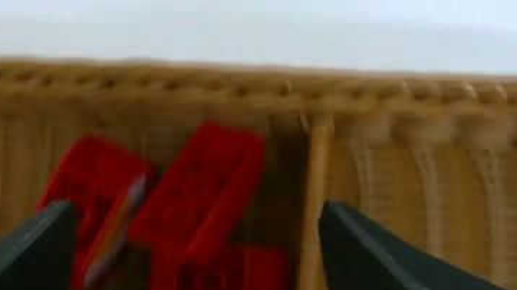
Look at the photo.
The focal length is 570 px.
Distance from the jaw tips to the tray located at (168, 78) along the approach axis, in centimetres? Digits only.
8.3
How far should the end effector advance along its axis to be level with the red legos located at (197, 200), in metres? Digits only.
0.049
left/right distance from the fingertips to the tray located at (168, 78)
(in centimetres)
left: 1.2
